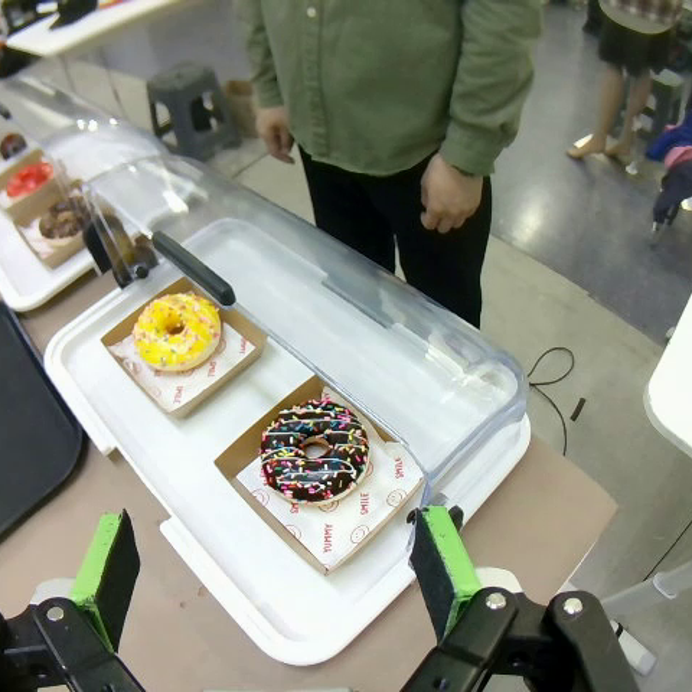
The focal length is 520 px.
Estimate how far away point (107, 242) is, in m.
0.554
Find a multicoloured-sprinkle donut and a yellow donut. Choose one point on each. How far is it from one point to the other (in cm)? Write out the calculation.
Multicoloured-sprinkle donut: at (325, 426), depth ≈ 43.1 cm
Yellow donut: at (178, 330), depth ≈ 53.3 cm
Difference across the image ≈ 17.2 cm
Depth difference = 53.3 - 43.1 = 10.2 cm
Total distance = √(difference across the image² + depth difference²) = √(17.2² + 10.2²) = 20.0 cm
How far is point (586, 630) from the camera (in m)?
0.078
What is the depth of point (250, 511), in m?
0.428
